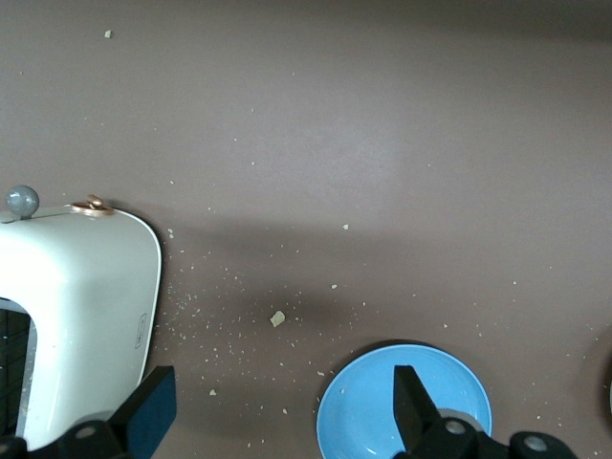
[request] To get to the blue plate near (356, 423), must the white appliance near (81, 262) move right or left in the picture?
[reply] Right.
[request] In the picture, does the path from the white appliance near (81, 262) to the blue plate near (356, 423) go down or up?
[reply] Down.
[request] Is the blue plate near (356, 423) positioned nearer to the camera than the white appliance near (81, 262), or farther away from it? Answer with closer or farther.
[reply] Farther.
